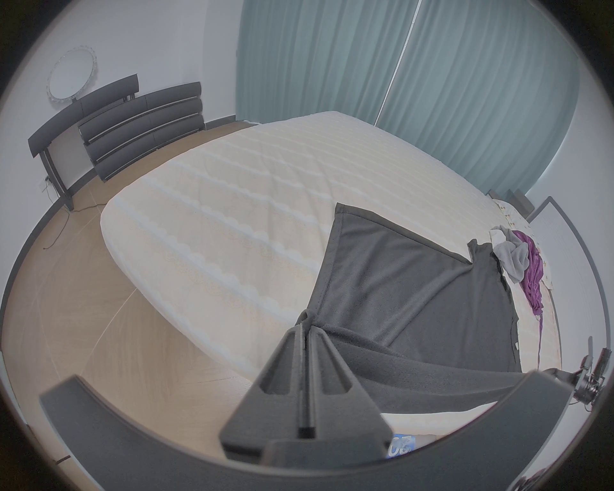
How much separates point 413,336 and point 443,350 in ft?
0.197

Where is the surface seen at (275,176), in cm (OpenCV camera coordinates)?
(-6.9, -15.0, 34.3)

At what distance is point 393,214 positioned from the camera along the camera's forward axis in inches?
13.78

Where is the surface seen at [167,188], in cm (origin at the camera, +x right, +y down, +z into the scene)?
(-27.8, -11.3, 26.0)

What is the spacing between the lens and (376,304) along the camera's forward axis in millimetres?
209

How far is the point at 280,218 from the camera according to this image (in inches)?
10.67

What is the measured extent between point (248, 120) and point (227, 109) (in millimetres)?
320

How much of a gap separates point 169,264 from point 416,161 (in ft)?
3.297

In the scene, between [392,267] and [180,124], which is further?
[180,124]

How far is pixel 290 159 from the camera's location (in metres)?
0.404

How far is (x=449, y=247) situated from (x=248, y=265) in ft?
1.476

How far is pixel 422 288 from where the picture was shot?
0.788 feet

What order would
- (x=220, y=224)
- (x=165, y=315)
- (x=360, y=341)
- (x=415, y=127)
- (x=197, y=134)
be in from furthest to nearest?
(x=197, y=134) → (x=415, y=127) → (x=220, y=224) → (x=165, y=315) → (x=360, y=341)

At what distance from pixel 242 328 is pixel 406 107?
1800 mm

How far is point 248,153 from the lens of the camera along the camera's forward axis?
389 millimetres

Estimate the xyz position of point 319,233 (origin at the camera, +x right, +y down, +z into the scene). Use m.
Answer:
(0.021, -0.020, 0.270)

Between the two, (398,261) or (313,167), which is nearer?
(398,261)

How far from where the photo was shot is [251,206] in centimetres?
27.4

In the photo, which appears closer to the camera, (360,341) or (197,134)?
(360,341)

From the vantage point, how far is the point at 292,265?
0.744 ft

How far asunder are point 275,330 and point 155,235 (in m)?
0.230

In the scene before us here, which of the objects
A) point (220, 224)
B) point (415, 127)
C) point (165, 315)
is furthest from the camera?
point (415, 127)

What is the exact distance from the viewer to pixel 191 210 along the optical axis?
24.3cm
